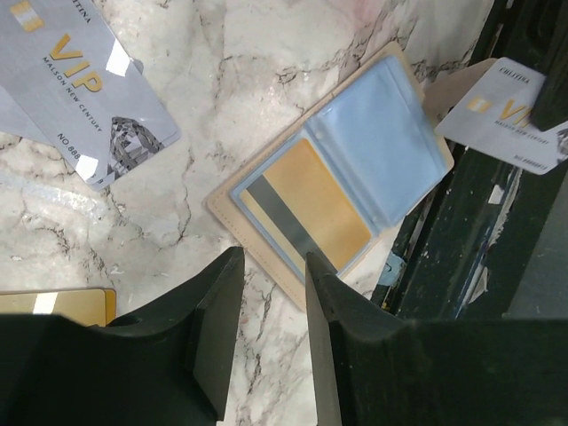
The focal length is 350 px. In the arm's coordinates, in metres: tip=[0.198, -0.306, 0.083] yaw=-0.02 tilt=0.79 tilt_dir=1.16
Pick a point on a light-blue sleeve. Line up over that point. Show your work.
Light-blue sleeve: pixel (382, 142)
Where the gripper would land: (237, 232)
Error right in the image ≈ 0.095 m
Error up in the image ≈ 0.055 m
Image right, in the arm's axes = (cos(yaw), sin(yaw)) = (cos(-0.02), sin(-0.02)) = (1.000, -0.020)
Image up, in the arm's axes = (-sin(yaw), cos(yaw)) = (0.020, 1.000)
Move = error right × image right + error up × image up = 0.095 × (1.000, -0.020) + 0.055 × (0.020, 1.000) = (0.096, 0.053) m
Target = tip + move = (0.198, -0.306) + (0.096, 0.053) = (0.294, -0.253) m
Distance to move = √(0.096² + 0.053²) = 0.110 m
Lined up before the move (within 0.02 m)? 0.110 ≥ 0.02, so no
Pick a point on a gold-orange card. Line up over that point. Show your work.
Gold-orange card: pixel (311, 213)
Where the gripper would land: (237, 232)
Error right in the image ≈ 0.046 m
Error up in the image ≈ 0.010 m
Image right, in the arm's axes = (cos(yaw), sin(yaw)) = (cos(-0.02), sin(-0.02)) = (1.000, -0.020)
Image up, in the arm's axes = (-sin(yaw), cos(yaw)) = (0.020, 1.000)
Move = error right × image right + error up × image up = 0.046 × (1.000, -0.020) + 0.010 × (0.020, 1.000) = (0.046, 0.009) m
Target = tip + move = (0.198, -0.306) + (0.046, 0.009) = (0.244, -0.297) m
Distance to move = √(0.046² + 0.009²) = 0.047 m
Lined up before the move (within 0.02 m)? 0.047 ≥ 0.02, so no
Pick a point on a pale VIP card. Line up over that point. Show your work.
Pale VIP card: pixel (79, 80)
Where the gripper would land: (237, 232)
Error right in the image ≈ -0.077 m
Error up in the image ≈ 0.081 m
Image right, in the arm's axes = (cos(yaw), sin(yaw)) = (cos(-0.02), sin(-0.02)) = (1.000, -0.020)
Image up, in the arm's axes = (-sin(yaw), cos(yaw)) = (0.020, 1.000)
Move = error right × image right + error up × image up = -0.077 × (1.000, -0.020) + 0.081 × (0.020, 1.000) = (-0.075, 0.083) m
Target = tip + move = (0.198, -0.306) + (-0.075, 0.083) = (0.123, -0.223) m
Distance to move = √((-0.075)² + 0.083²) = 0.112 m
Lined up before the move (within 0.02 m)? 0.112 ≥ 0.02, so no
